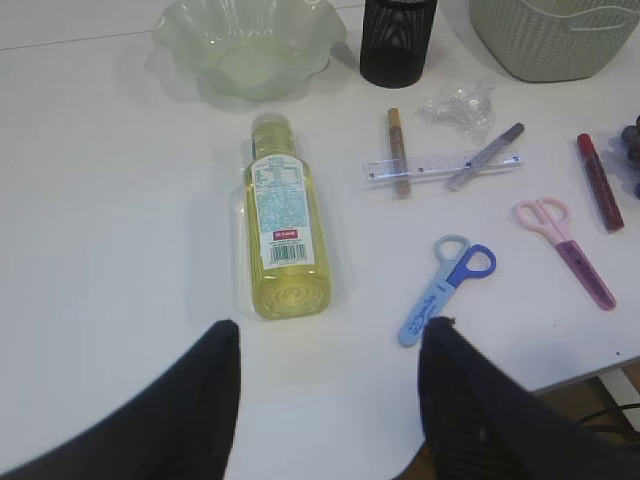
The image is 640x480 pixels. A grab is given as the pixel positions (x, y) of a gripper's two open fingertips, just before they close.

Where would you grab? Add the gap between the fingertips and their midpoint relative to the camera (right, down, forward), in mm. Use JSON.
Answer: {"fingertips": [[234, 237], [332, 228]], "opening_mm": 81, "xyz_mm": [-30, 8, 407]}

